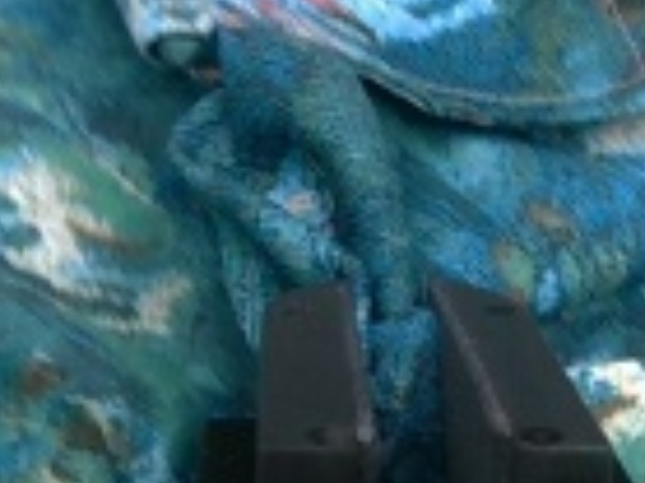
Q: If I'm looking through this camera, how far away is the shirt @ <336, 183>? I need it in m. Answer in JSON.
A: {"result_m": 0.146}
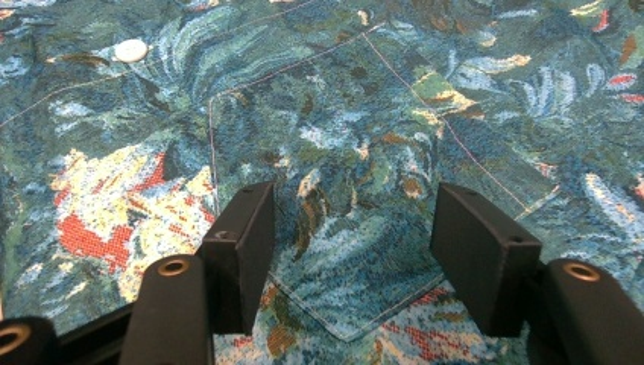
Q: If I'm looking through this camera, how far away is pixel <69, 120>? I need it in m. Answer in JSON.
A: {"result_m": 0.177}
